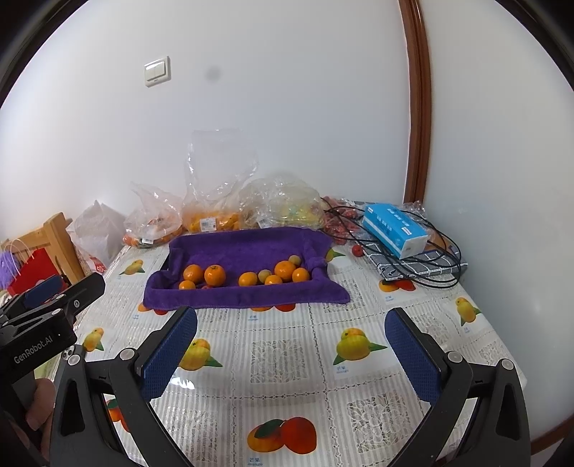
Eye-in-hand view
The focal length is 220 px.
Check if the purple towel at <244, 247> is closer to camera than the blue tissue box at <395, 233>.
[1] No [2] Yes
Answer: [1] No
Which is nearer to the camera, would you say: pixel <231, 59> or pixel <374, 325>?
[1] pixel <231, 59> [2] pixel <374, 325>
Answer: [2] pixel <374, 325>
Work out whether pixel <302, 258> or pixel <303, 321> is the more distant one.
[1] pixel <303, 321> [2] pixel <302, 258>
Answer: [2] pixel <302, 258>
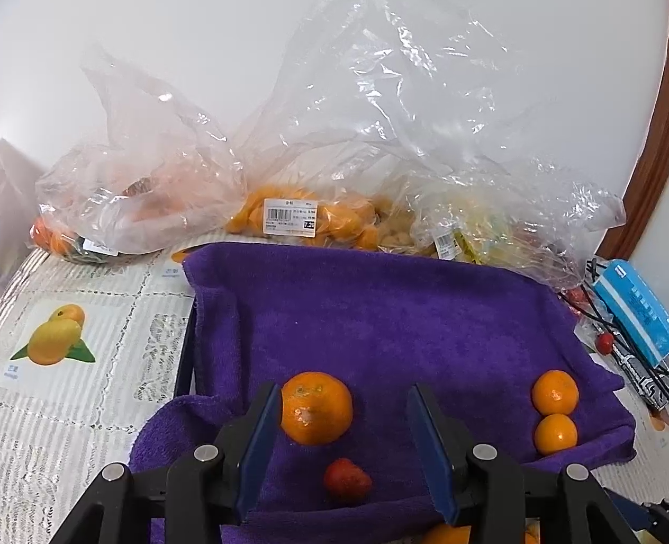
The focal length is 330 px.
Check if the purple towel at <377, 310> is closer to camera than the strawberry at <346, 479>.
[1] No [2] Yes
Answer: [1] No
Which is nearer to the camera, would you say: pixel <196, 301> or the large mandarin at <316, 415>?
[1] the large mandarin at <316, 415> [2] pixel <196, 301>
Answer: [1] the large mandarin at <316, 415>
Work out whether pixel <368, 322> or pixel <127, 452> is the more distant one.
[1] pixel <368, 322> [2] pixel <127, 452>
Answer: [1] pixel <368, 322>
